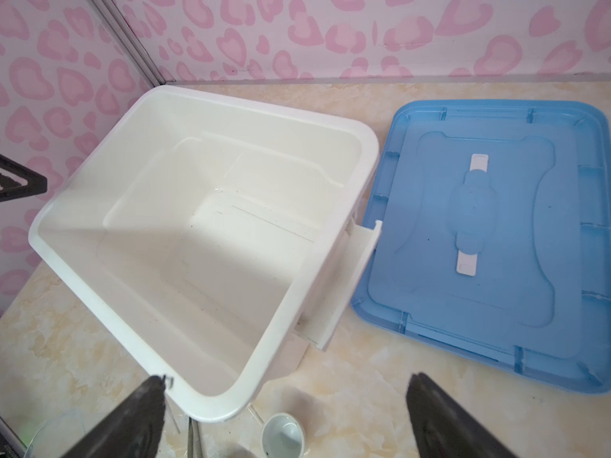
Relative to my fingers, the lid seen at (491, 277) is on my right.
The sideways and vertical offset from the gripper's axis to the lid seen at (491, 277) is 23.0 cm right and 8.1 cm down.
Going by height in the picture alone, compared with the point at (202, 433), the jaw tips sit higher.
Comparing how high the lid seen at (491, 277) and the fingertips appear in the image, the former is higher.
